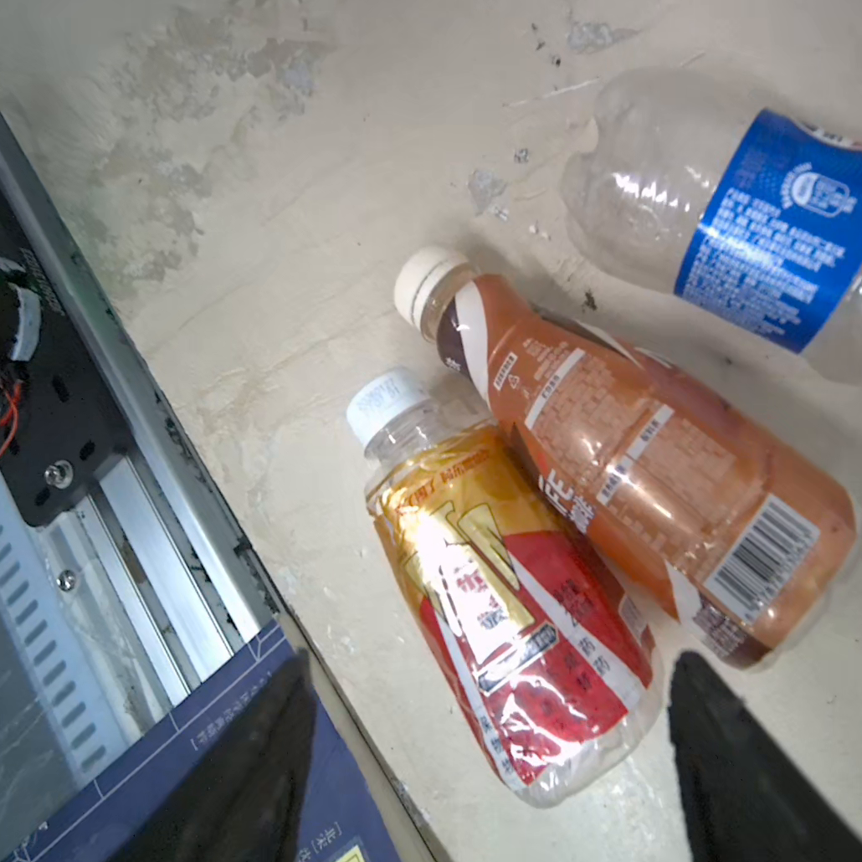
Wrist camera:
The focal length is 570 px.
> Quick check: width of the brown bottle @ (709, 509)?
approximately 5.2 cm
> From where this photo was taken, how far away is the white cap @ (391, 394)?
approximately 19.6 cm
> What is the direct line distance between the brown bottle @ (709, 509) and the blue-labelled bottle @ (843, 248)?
approximately 7.2 cm
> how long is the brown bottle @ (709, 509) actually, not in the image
approximately 15.8 cm
